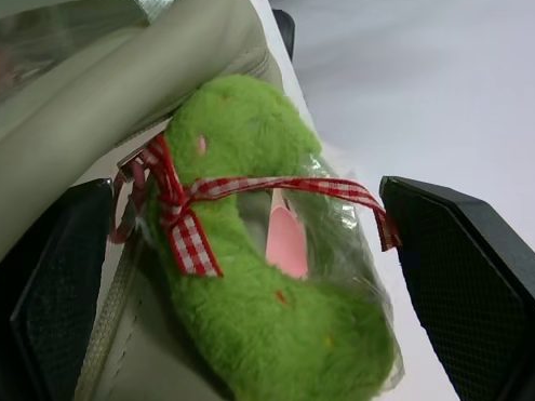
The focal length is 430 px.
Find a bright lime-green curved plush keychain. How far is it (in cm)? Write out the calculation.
Position in the image: (271, 288)
Edge pixels: (183, 323), (361, 185)
Apparent span = √((361 − 183)² + (323 − 185)²) = 225 px
Physical span ≈ 4.8 cm
Distance = focal length × physical span ÷ apparent span = 430 × 4.8 ÷ 225 = 9.2 cm
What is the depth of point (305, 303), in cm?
8.8
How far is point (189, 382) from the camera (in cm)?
8.5
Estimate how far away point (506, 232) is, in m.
0.067
